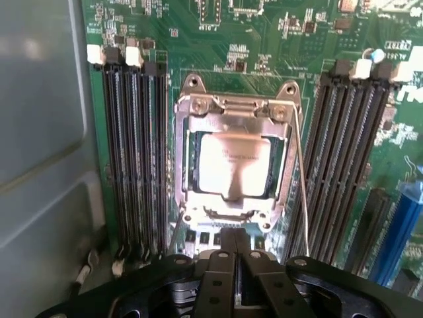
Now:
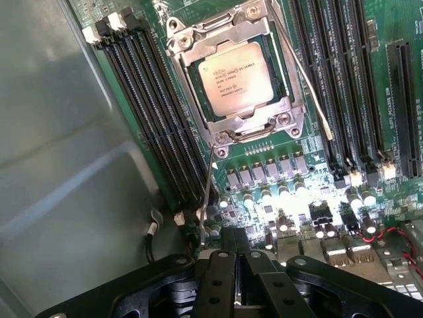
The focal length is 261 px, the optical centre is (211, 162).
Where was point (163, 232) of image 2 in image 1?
[94, 277]
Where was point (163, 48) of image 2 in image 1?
[172, 98]
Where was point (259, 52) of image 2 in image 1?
[267, 150]
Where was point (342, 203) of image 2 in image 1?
hidden
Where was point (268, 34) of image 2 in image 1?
[283, 139]
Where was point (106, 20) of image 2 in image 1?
[121, 47]
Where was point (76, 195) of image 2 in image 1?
[11, 254]
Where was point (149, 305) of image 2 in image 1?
on the gripper
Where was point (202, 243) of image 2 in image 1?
hidden
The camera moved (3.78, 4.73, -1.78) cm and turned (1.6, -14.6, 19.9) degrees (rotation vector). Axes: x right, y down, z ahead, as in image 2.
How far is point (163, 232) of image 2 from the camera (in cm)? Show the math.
Match in image 1: (94, 277)
Lens distortion: small
With the camera's turn undone = (94, 277) rotated by (-1.6, 14.6, -19.9) degrees = (209, 299)
Parallax in y = 299 - 232 = 67 px
Pixels from centre = 299 - 162 = 137 px
Depth = (focal length * move down - pixels from centre * move ahead) / parallax = (261 * 4.73 - 137 * (-1.78)) / 67 = (1234.53 - (-243.86)) / 67 = 1478.39 / 67 = 22.1 cm
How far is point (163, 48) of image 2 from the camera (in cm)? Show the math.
Match in image 1: (172, 98)
Lens distortion: small
With the camera's turn undone = (172, 98) rotated by (-1.6, 14.6, -19.9) degrees = (220, 112)
Parallax in y = 112 - 48 = 64 px
Pixels from centre = 112 - 162 = -50 px
Depth = (focal length * move down - pixels from centre * move ahead) / parallax = (261 * 4.73 - (-50) * (-1.78)) / 64 = (1234.53 - 89) / 64 = 1145.53 / 64 = 17.9 cm
